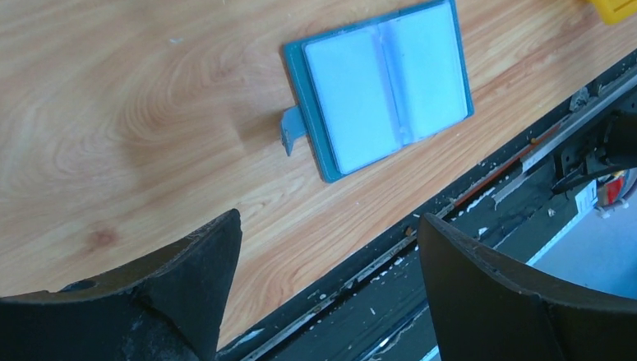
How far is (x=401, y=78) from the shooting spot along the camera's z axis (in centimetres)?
27.2

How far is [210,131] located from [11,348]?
19.3 centimetres

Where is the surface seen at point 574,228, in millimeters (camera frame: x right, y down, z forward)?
(325, 61, 437)

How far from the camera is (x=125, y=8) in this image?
7.79 inches

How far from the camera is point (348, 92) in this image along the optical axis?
25.4 cm

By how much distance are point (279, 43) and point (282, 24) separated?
0.013 metres

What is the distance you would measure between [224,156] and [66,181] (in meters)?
0.088

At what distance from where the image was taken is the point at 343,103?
255 mm

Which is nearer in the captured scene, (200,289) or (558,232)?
(200,289)

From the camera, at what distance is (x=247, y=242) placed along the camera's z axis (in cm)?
25.6

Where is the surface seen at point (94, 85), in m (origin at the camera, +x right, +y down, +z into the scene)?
(-0.124, -0.053, 0.199)

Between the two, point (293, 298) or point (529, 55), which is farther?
point (529, 55)

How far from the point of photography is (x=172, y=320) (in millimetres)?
85

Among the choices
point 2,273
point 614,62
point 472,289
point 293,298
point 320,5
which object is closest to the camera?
point 472,289

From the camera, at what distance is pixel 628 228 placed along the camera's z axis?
1.653 feet

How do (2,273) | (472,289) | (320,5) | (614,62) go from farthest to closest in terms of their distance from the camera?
1. (614,62)
2. (320,5)
3. (2,273)
4. (472,289)

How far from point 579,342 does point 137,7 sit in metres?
0.238

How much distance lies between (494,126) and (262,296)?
26.6 centimetres

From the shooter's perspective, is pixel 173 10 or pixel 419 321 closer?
pixel 173 10

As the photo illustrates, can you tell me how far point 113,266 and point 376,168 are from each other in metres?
0.196

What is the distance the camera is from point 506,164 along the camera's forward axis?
37.8 cm

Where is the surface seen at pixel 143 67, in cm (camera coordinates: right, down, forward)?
(-10.1, -6.6, 20.7)

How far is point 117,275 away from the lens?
0.274ft
